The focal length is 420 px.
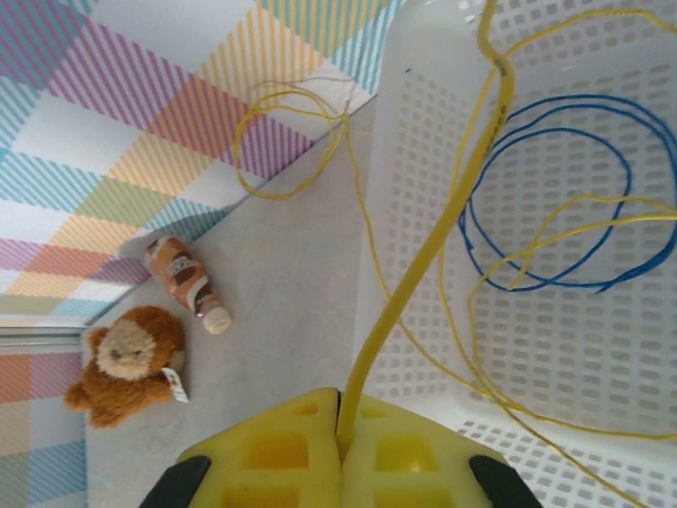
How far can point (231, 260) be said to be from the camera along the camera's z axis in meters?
0.561

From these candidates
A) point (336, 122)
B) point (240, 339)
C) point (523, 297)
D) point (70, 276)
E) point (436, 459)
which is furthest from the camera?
point (70, 276)

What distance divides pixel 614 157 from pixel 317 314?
30.2 cm

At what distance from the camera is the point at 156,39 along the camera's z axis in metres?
0.330

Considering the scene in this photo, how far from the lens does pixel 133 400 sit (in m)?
0.576

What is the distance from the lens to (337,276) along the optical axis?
44.5 centimetres

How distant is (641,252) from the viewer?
0.276m

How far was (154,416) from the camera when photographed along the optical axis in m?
0.626

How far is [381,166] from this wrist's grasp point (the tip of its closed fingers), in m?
0.232

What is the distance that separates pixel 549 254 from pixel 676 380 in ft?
0.356

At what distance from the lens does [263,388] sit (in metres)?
0.490

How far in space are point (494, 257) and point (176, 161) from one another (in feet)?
1.150

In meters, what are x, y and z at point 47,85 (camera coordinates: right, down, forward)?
(-0.237, -0.141, 0.341)

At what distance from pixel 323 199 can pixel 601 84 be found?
0.277 meters

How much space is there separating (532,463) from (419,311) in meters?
0.123

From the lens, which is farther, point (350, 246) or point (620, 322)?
point (350, 246)

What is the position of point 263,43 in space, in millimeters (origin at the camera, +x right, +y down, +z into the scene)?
(-60, -183, 357)

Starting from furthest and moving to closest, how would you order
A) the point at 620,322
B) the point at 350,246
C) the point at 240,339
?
1. the point at 240,339
2. the point at 350,246
3. the point at 620,322

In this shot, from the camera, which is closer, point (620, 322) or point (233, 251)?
point (620, 322)

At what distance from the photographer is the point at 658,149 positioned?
27.7 centimetres

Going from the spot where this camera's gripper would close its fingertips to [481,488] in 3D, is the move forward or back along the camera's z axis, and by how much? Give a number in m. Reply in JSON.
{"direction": "back", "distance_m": 0.037}

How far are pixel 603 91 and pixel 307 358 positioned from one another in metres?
0.360

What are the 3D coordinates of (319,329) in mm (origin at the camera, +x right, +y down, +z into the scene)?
(-15, 80, 450)

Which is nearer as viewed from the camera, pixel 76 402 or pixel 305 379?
pixel 305 379

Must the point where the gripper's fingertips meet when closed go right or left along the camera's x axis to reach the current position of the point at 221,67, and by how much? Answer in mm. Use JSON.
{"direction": "left", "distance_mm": 101}

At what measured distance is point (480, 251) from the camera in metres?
0.344

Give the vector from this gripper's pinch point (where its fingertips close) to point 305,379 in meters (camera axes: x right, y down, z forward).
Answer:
(-0.032, 0.100, 0.360)
